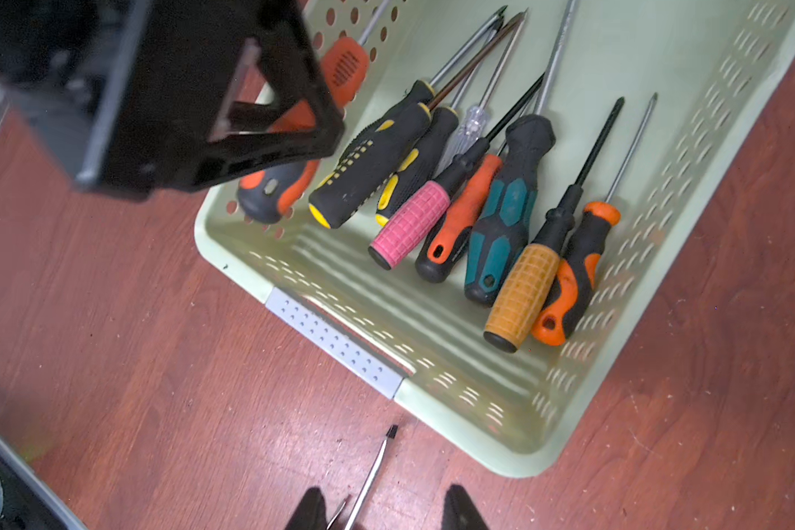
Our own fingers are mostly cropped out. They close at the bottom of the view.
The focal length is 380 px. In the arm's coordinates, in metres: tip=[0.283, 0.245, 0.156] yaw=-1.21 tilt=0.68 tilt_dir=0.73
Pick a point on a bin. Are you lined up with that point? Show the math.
Bin: at (448, 414)
Where the gripper would land if lowered straight down: (460, 424)
Gap right in the image ≈ 0.005 m (measured in the arm's xy plane; from this camera angle, the point appears left of the landing spot)
Gap up in the image ≈ 0.015 m
Image right, in the arm's axes = (cos(yaw), sin(yaw)) = (cos(-1.21), sin(-1.21)) = (0.353, -0.936)
Image up, in the arm's axes = (-sin(yaw), cos(yaw)) = (0.936, 0.353)
Move = gap right × image right + gap up × image up = 0.005 × (0.353, -0.936) + 0.015 × (0.936, 0.353) = (0.016, 0.001) m
Target = tip + move = (0.283, 0.245) + (0.016, 0.001) = (0.299, 0.246) m
Length of the move = √(0.016² + 0.001²) = 0.016 m
Lined up (within 0.02 m)? 0.016 < 0.02, so yes
